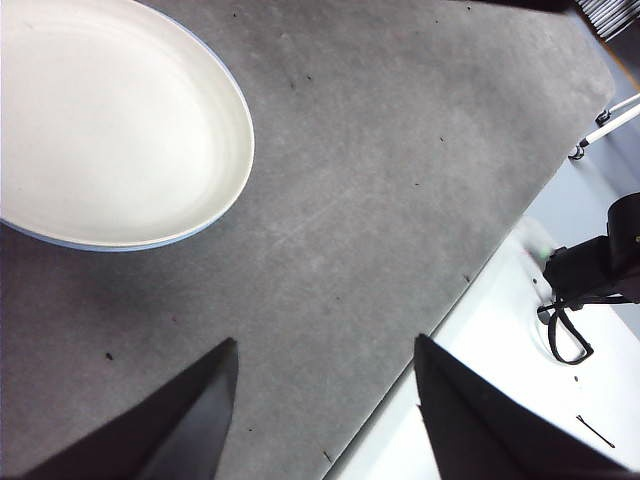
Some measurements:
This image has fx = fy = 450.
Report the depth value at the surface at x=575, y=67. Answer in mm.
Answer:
748 millimeters
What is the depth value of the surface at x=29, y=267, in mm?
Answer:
268 millimeters
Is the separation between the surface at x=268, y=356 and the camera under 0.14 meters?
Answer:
nope
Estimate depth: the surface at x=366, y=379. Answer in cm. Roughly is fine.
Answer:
35 centimeters
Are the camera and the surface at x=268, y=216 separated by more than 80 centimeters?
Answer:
nope
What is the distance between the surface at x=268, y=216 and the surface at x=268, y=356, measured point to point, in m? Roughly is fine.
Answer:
0.11 meters
